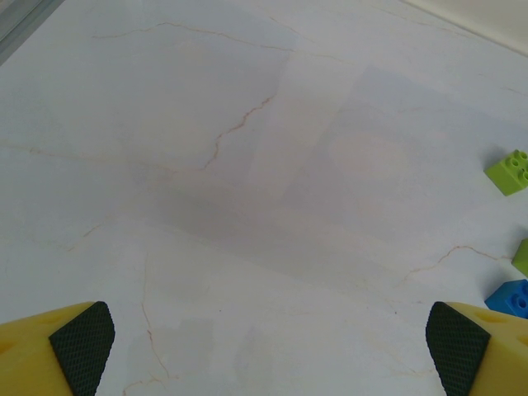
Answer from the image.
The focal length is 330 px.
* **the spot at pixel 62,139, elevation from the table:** 0mm
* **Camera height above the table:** 231mm
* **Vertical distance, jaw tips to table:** 133mm
